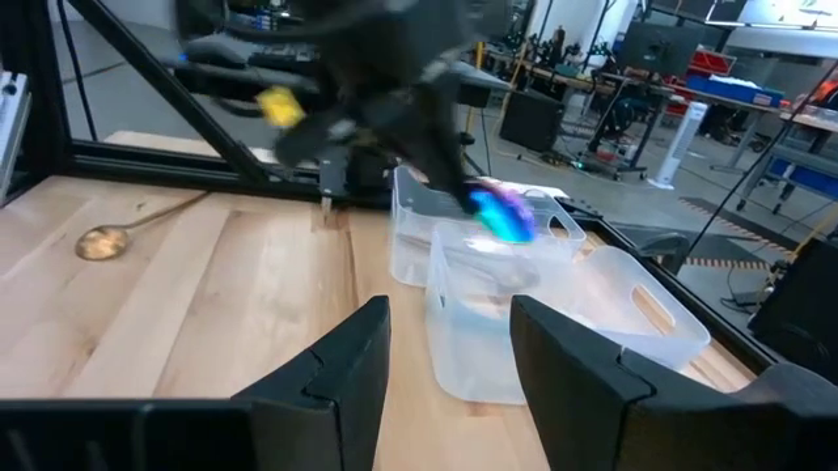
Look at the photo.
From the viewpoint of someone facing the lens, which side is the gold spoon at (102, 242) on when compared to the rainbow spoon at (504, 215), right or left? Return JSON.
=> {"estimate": "right"}
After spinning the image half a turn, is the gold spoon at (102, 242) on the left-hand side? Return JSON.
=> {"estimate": "no"}
